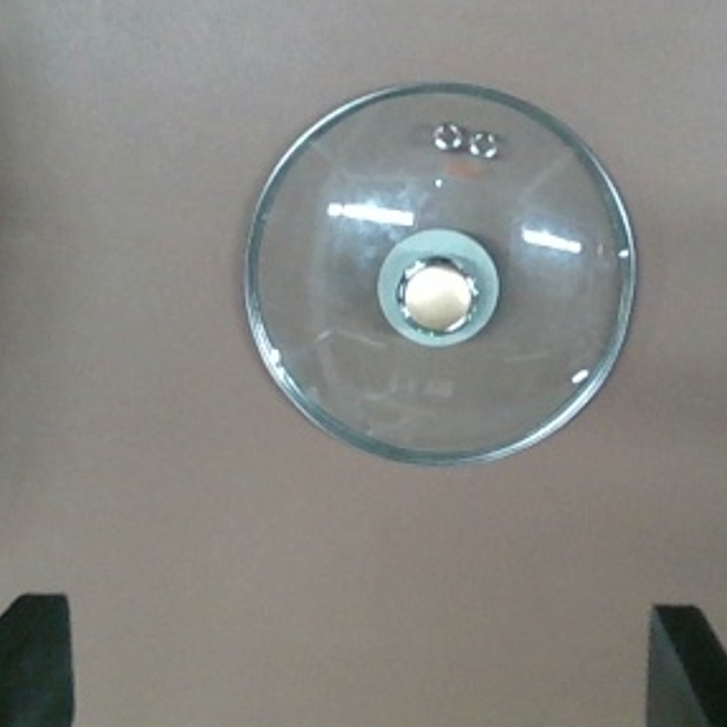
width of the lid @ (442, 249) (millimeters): 239
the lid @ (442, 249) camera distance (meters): 0.56
